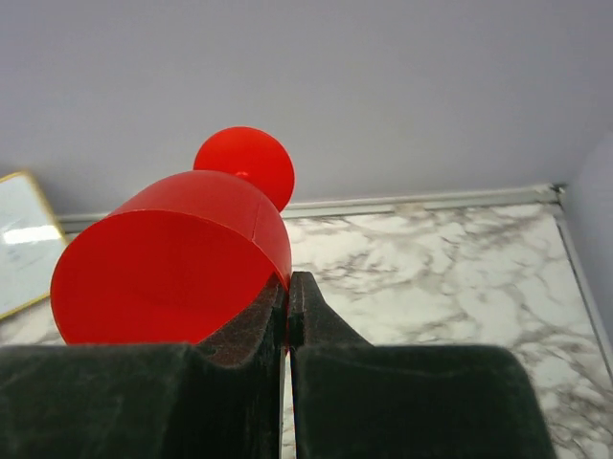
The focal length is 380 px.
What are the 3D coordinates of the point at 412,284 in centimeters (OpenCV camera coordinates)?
(16.6, 8.5, 60.0)

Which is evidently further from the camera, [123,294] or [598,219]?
[598,219]

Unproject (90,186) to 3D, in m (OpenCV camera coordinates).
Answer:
(-0.391, -0.080, 0.671)

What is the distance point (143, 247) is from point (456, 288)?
0.533 metres

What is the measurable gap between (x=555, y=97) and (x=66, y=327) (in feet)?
1.895

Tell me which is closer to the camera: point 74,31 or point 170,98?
point 74,31

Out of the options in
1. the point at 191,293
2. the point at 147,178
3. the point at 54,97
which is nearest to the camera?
the point at 191,293

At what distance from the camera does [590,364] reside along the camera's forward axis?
514mm

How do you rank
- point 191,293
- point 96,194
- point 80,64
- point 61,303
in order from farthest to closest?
point 96,194
point 80,64
point 191,293
point 61,303

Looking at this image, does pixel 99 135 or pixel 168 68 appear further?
pixel 99 135

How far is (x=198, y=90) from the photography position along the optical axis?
477 mm

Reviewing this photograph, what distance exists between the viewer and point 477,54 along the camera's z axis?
429 millimetres

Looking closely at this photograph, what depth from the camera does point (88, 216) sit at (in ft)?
2.448

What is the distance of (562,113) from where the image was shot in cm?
51.1

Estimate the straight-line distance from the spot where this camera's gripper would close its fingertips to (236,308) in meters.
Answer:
0.037

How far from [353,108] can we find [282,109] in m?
0.096

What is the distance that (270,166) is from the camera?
0.188 meters

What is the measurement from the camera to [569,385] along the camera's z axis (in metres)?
0.506

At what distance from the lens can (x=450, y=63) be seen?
440mm

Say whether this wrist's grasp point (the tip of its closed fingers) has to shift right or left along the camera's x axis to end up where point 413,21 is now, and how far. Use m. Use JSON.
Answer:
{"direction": "right", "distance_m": 0.118}

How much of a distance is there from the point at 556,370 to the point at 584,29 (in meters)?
0.429

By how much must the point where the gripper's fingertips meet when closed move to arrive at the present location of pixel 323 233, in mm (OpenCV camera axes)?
(33, -14, 513)

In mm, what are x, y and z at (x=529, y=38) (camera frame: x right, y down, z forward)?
(244, -213, 411)

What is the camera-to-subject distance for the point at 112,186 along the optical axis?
671 millimetres

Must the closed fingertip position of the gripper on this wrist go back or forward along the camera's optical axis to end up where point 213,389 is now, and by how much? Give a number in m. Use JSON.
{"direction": "back", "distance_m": 0.111}

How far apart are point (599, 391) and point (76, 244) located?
2.074 ft

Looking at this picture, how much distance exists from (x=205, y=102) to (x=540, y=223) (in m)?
0.560
